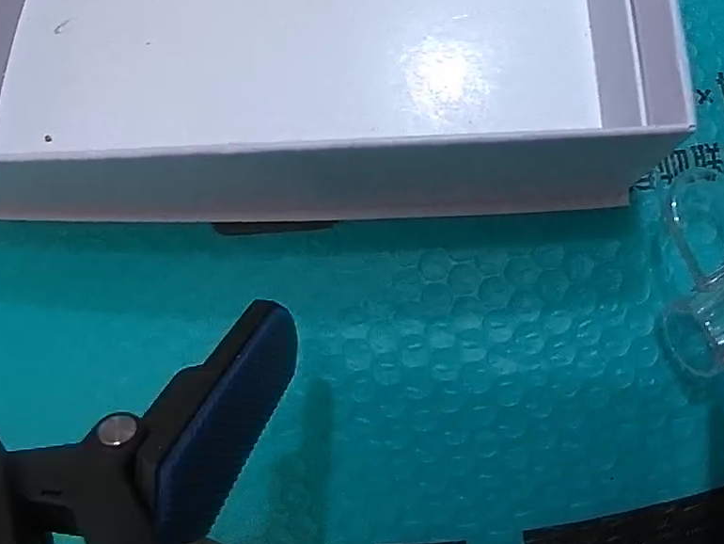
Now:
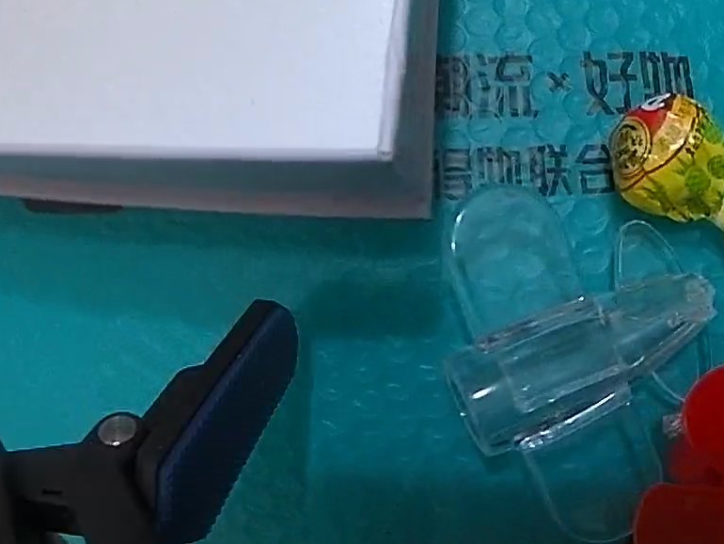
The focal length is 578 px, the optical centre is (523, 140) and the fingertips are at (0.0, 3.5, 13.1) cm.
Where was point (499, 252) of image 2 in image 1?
[683, 225]
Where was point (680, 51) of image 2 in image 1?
out of view
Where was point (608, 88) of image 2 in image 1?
out of view
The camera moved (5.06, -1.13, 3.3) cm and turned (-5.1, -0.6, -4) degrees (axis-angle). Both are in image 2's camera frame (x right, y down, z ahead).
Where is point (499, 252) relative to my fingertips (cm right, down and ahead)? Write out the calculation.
In image 1: (683, 225)
Lens distortion: small
Without the rotation = (683, 225) rotated by (5.1, 0.6, 4) degrees = (683, 184)
Disparity in x = 683 - 499 = 184 px
Pixels from centre = 683 - 523 = 160 px
Depth = (focal length · move right - pixels from centre · move ahead) / disparity = (578 · 5.06 - 160 · 3.3) / 184 = (2924.68 - 528) / 184 = 2396.68 / 184 = 13.0 cm
Right of the camera = (x - centre x) · depth / focal length = (499 - 523) · 13.0 / 578 = -0.5 cm
Down from the camera = (y - centre y) · depth / focal length = (252 - 140) · 13.0 / 578 = 2.5 cm
From the fingertips = (right, down, depth) - fingertips = (-0.5, 2.5, 13.0) - (0.0, 3.5, 13.1) = (-0.5, -1.0, -0.1) cm
Between the fingers? yes
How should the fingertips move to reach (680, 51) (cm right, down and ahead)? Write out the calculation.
In image 1: out of view, so can't triangulate
Estimated depth ≈ 14.1 cm
Right of the camera ≈ 4.0 cm
Down from the camera ≈ -2.2 cm
From the fingertips = (right, down, depth) - fingertips = (4.0, -2.2, 14.1) - (0.0, 3.5, 13.1) = (4.0, -5.7, 1.0) cm
Between the fingers? no
